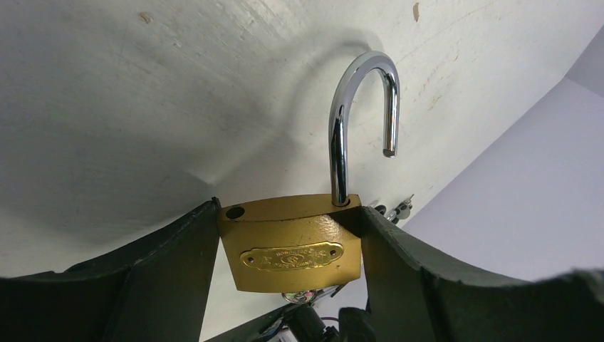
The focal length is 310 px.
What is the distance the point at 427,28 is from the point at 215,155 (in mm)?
131

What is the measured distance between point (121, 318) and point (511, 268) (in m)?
0.89

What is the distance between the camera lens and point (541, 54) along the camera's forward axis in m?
0.38

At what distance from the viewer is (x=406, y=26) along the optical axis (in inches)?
5.91

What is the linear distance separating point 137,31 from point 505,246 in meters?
0.89

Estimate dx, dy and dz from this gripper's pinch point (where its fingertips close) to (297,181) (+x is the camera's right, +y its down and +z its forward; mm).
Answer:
(3, -13, 50)

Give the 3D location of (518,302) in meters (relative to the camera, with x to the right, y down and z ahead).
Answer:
(0.030, 0.018, 0.042)

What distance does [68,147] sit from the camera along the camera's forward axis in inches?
3.40

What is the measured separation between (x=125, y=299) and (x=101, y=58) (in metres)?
0.06

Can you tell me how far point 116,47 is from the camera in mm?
76

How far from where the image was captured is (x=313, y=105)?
0.487ft

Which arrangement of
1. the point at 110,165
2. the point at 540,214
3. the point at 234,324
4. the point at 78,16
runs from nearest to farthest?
the point at 78,16, the point at 110,165, the point at 234,324, the point at 540,214

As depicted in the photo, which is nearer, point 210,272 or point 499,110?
point 210,272

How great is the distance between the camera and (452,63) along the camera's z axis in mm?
222

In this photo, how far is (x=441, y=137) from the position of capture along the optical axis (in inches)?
14.51

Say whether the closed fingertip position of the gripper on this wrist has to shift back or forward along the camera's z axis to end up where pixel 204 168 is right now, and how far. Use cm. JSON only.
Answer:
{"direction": "back", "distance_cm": 1.8}

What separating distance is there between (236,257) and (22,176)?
0.289ft

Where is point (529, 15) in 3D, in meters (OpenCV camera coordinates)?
(0.189, -0.132, 0.251)

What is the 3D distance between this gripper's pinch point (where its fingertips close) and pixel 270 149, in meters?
0.03

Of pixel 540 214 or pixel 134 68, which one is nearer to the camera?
pixel 134 68

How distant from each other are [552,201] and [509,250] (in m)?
0.15

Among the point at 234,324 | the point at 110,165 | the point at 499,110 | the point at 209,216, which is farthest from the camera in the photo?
the point at 499,110

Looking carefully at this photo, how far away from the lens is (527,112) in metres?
0.76

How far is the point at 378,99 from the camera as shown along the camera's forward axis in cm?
18.9

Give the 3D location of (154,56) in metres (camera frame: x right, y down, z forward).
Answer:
(-0.040, -0.032, 0.084)

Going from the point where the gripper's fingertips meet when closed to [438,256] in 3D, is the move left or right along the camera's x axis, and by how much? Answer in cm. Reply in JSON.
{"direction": "right", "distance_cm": 4.3}

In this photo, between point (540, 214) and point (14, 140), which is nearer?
point (14, 140)
